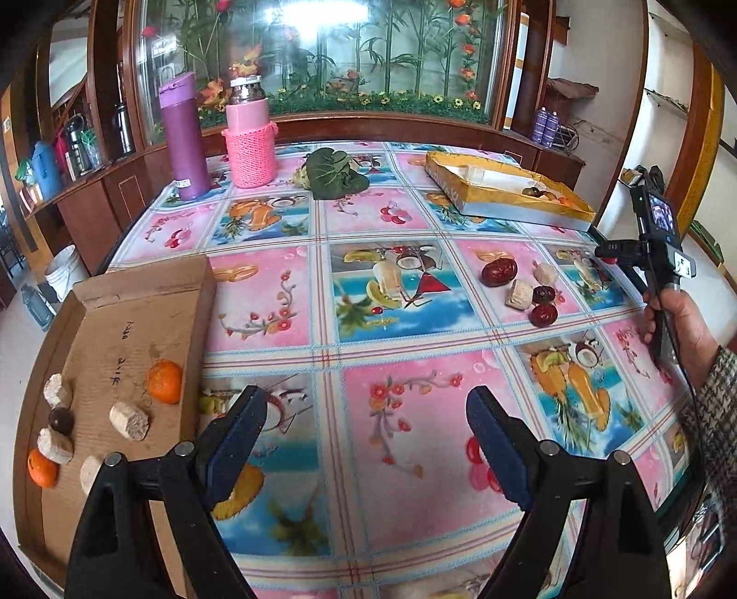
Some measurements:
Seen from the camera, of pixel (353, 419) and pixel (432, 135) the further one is pixel (432, 135).
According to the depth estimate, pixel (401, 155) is fifty-one centimetres from the camera.
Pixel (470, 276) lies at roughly twenty-eight centimetres from the camera.
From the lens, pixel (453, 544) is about twelve centimetres away.
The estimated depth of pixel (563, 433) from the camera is sixteen centimetres.
